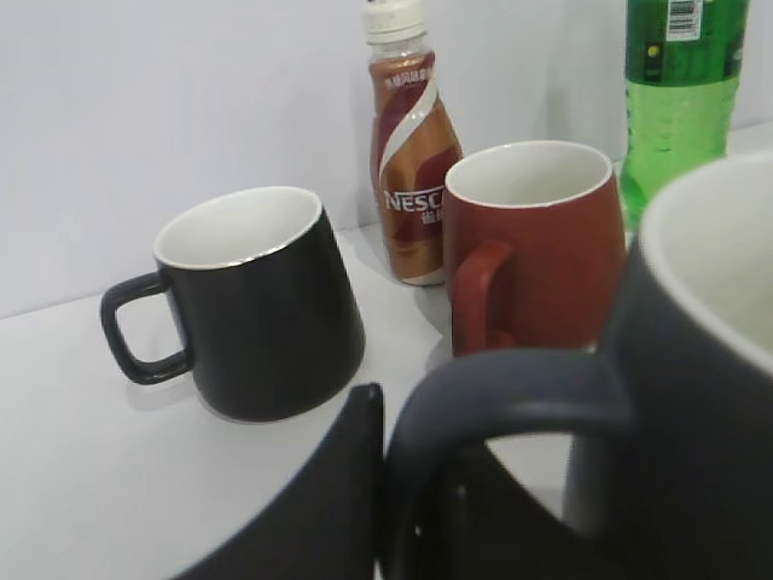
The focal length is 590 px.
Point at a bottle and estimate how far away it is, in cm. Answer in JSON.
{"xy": [414, 151], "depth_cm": 32.2}
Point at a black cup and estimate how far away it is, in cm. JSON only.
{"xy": [254, 278], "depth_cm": 25.0}
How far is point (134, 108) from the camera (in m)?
0.372
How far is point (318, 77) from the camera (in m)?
0.389
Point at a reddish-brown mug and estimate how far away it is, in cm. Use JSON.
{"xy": [533, 218], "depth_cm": 24.9}
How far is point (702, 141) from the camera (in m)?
0.338
